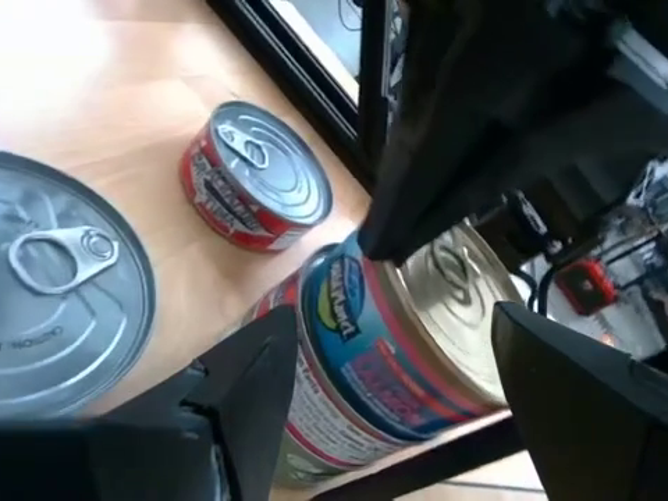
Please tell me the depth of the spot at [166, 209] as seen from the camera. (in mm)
228 mm
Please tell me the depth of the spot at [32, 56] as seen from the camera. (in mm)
222 mm
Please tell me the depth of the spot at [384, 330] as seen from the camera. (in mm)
137 mm
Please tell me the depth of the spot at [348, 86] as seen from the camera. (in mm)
463 mm
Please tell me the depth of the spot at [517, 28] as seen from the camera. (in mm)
89 mm
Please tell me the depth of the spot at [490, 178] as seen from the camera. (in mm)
118 mm
